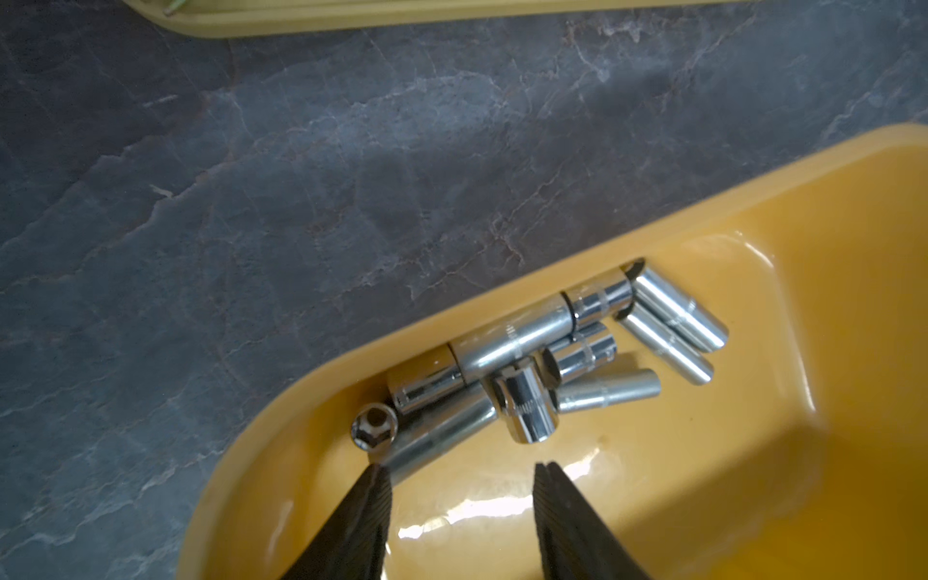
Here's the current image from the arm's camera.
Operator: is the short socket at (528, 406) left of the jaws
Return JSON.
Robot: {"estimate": false}
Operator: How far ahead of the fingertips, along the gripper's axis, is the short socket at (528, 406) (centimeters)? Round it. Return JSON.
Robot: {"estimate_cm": 3}
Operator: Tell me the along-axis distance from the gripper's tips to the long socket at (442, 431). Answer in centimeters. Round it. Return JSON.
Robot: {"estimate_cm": 2}
